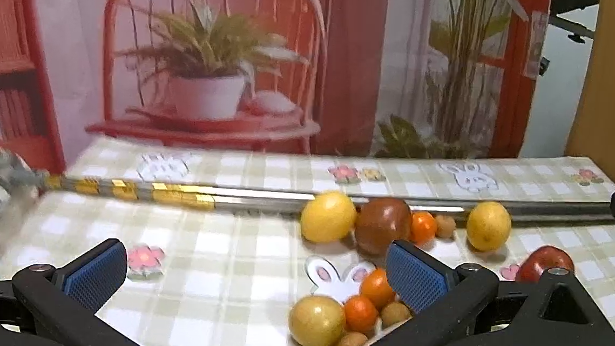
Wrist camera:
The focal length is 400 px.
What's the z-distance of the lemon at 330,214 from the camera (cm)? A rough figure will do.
Roughly 40 cm.
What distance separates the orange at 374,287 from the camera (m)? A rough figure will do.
Roughly 0.33 m.
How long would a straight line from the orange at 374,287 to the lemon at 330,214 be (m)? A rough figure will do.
Roughly 0.09 m.
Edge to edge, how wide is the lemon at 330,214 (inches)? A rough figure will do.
Roughly 2 in.
